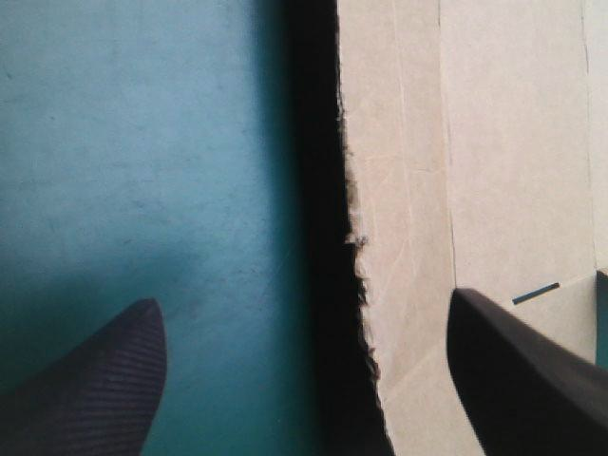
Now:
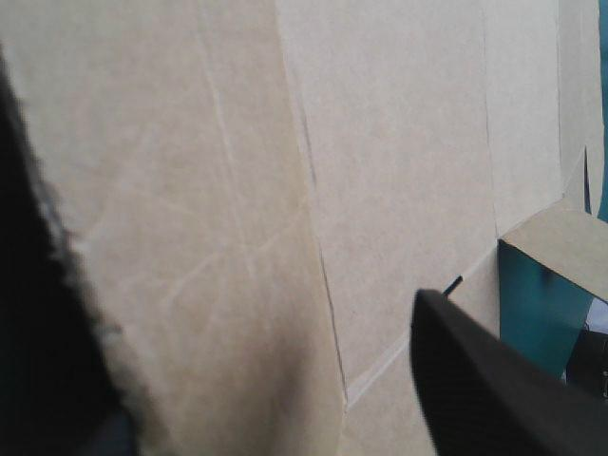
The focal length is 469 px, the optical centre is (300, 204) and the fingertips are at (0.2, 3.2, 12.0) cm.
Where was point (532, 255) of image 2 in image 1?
out of view
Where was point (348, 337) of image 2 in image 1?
[462, 279]
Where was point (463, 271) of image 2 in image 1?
[560, 280]
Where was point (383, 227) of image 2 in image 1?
[495, 214]
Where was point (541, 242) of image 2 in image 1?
out of view
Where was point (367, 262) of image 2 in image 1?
[482, 234]
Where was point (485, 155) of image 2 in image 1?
[587, 196]
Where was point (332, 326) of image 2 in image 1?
[453, 265]
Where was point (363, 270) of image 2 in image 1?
[478, 238]
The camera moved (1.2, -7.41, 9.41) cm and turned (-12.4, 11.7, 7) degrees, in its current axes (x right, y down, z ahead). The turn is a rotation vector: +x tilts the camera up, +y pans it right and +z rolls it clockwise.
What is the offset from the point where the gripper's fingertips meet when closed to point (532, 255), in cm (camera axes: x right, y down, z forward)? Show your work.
Match in image 1: out of view, so can't triangulate
Depth: about 29.9 cm
Right of the camera: about 14.6 cm
Down from the camera: about 3.2 cm
From the fingertips = (right, down, depth) - fingertips = (14.6, 3.2, 29.9) - (0.2, 3.2, 12.0) = (14.4, 0.0, 17.9) cm
Between the fingers? no
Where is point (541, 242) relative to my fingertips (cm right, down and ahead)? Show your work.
Match in image 1: out of view, so can't triangulate
Depth: about 31.8 cm
Right of the camera: about 16.1 cm
Down from the camera: about 2.6 cm
From the fingertips = (right, down, depth) - fingertips = (16.1, 2.6, 31.8) - (0.2, 3.2, 12.0) = (15.9, -0.6, 19.8) cm
Between the fingers? no
